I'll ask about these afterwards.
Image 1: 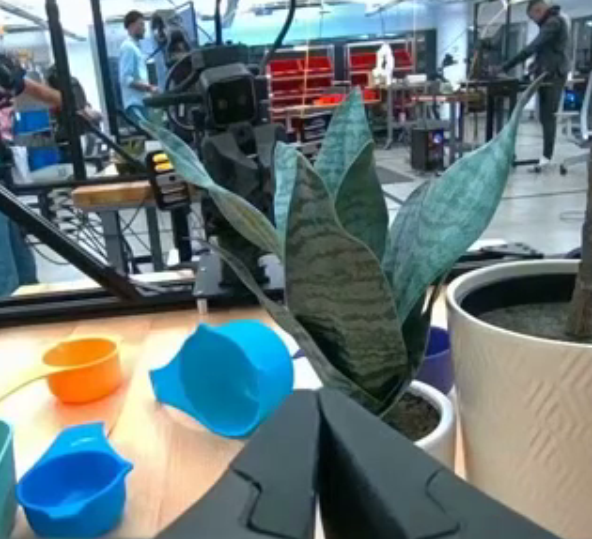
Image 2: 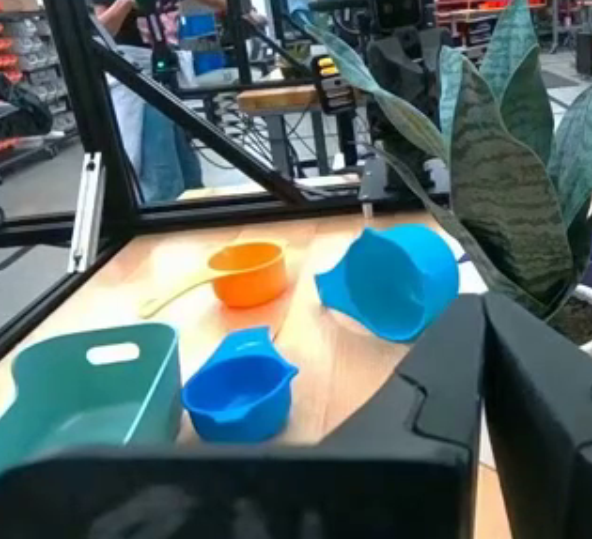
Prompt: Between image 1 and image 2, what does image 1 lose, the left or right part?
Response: left

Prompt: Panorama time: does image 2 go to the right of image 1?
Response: no

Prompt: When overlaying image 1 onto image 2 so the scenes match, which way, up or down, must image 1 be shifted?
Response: up

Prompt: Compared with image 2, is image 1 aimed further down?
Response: no

